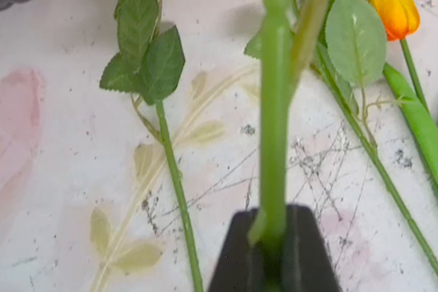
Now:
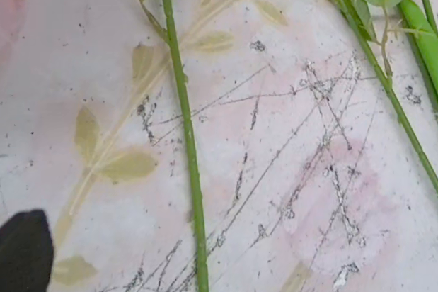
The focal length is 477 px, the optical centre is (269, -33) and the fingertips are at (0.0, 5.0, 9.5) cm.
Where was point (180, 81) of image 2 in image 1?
[175, 176]
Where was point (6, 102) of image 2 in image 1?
[32, 211]
